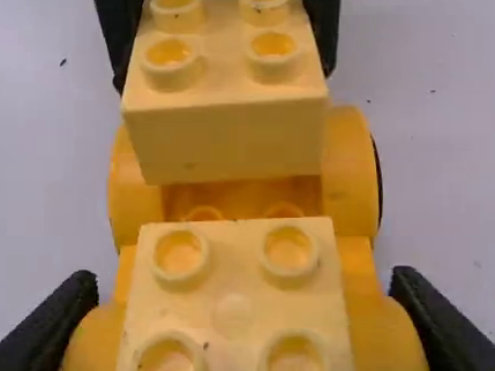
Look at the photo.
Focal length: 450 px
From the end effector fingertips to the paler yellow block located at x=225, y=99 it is 0.045 m.
